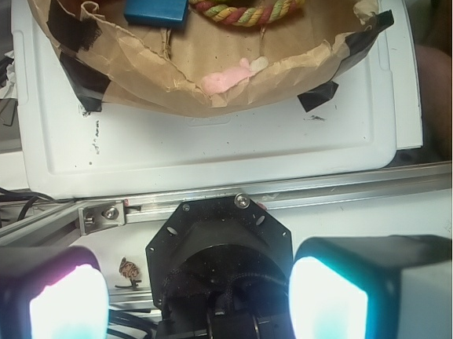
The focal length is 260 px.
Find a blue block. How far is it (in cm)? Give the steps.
Location: (155, 9)
Edge pixels: (125, 5), (186, 12)
Apparent size = √((186 - 125)² + (12 - 5)²) = 61 px
Real size ≈ 6.4 cm
Distance = focal length × real size / apparent size = 260 × 6.4 / 61 = 27.3 cm
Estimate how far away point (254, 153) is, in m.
0.277
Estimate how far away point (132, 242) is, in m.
0.278
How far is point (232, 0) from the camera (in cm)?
26.3
